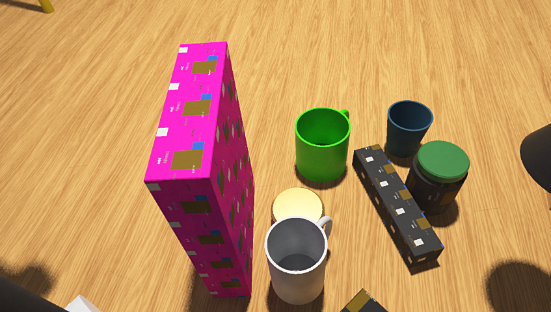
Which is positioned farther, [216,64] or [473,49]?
[473,49]

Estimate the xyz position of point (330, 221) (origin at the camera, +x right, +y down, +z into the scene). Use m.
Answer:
(0.075, 0.090, 0.498)

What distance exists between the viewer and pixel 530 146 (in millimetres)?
369

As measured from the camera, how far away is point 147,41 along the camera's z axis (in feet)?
3.170

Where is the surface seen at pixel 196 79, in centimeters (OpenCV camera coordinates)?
(-8.3, -8.0, 38.2)

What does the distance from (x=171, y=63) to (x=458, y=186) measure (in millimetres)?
695

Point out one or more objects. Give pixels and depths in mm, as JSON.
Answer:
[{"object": "jar", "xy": [437, 176], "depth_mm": 510}, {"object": "cup", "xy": [408, 119], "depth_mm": 660}, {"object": "box", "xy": [206, 169], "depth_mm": 304}]

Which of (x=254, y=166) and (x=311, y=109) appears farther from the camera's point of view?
(x=254, y=166)

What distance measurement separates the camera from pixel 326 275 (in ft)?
1.752

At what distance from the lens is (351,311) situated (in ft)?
0.967

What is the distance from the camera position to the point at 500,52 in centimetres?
83.6

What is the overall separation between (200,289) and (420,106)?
18.44 inches

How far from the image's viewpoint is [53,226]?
620 mm

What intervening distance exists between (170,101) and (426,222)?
0.396 m

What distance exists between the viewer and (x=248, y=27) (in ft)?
3.204

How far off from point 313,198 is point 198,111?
287 millimetres

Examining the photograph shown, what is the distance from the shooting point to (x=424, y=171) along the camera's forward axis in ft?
1.715
